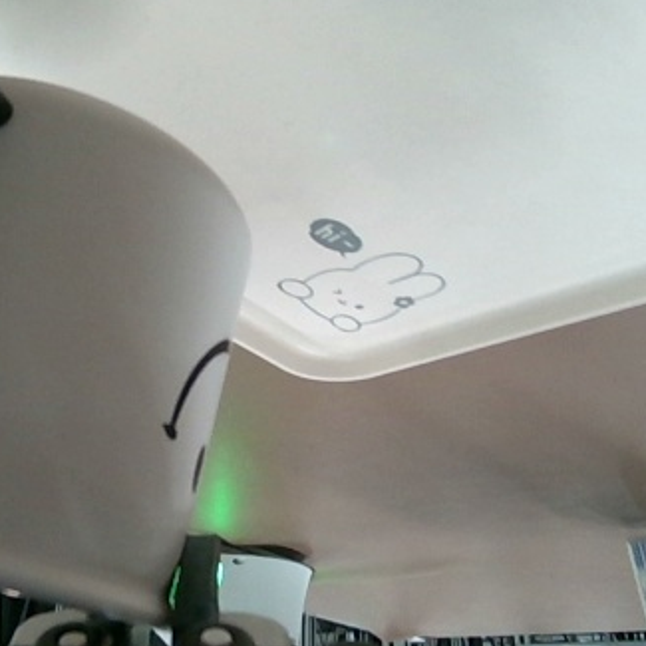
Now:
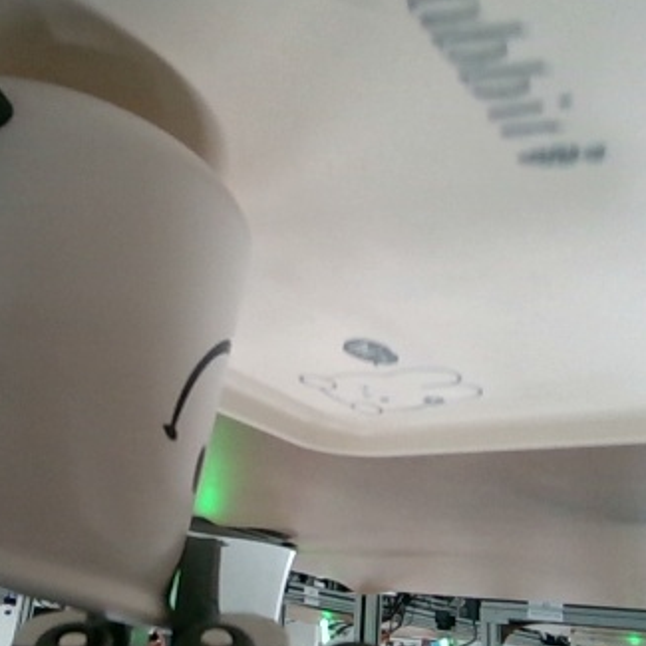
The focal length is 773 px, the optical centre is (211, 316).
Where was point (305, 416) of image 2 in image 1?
[291, 343]
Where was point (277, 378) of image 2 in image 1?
[258, 288]
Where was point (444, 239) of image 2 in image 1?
[370, 69]
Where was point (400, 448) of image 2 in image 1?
[383, 368]
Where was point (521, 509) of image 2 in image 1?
[520, 469]
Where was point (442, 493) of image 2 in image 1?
[438, 451]
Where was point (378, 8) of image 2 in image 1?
out of view
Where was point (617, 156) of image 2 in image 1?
out of view
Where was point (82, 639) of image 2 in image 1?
on the gripper
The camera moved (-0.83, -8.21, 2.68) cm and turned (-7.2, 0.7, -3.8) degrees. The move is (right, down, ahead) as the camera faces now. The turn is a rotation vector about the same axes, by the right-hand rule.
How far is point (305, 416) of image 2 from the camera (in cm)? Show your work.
Match in image 1: (291, 343)
Lens distortion: small
With the camera's turn undone = (291, 343) rotated by (7.2, -0.7, 3.8) degrees = (283, 251)
Parallax in y = 251 - 416 = -165 px
Pixels from centre = 251 - 316 = -65 px
Depth = (focal length * move down - pixels from centre * move ahead) / parallax = (773 * (-8.21) - (-65) * 2.68) / (-165) = (-6346.33 - (-174.2)) / (-165) = -6172.13 / (-165) = 37.4 cm
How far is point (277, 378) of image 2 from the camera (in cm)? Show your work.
Match in image 1: (258, 288)
Lens distortion: small
With the camera's turn undone = (258, 288) rotated by (7.2, -0.7, 3.8) degrees = (254, 193)
Parallax in y = 193 - 378 = -185 px
Pixels from centre = 193 - 316 = -123 px
Depth = (focal length * move down - pixels from centre * move ahead) / parallax = (773 * (-8.21) - (-123) * 2.68) / (-185) = (-6346.33 - (-329.64)) / (-185) = -6016.69 / (-185) = 32.5 cm
